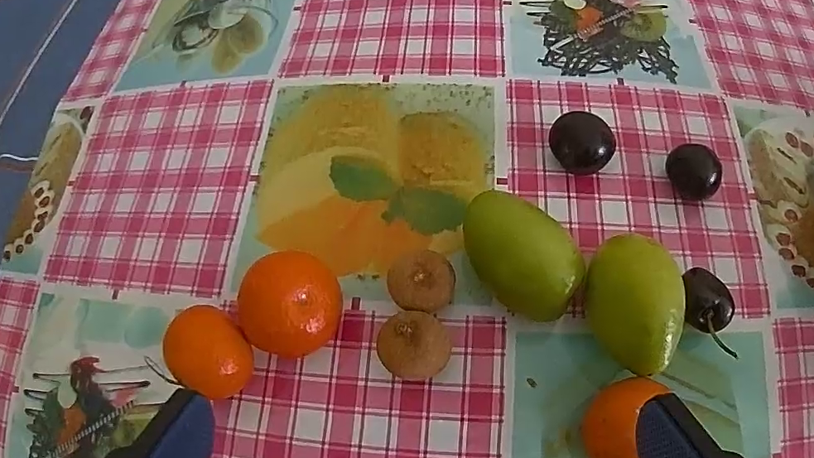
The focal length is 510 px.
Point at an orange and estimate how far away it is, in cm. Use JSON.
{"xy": [290, 302], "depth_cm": 17.2}
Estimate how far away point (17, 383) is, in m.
0.196
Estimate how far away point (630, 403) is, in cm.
15.4
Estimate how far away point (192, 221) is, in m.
0.227
